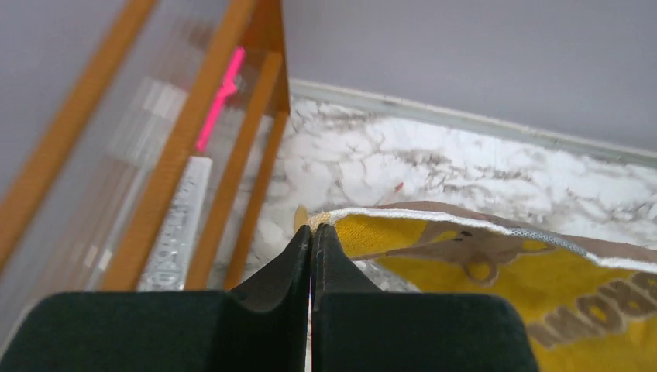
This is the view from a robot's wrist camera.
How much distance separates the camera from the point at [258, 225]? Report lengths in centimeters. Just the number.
51.8
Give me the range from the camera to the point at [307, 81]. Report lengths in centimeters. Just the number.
62.0
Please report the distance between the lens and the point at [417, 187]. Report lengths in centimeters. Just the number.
56.0
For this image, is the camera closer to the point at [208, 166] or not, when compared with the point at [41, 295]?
no
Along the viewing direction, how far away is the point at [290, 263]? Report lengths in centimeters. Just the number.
9.8
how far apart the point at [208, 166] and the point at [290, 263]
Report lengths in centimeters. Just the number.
31.3
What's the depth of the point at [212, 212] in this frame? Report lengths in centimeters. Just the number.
35.8
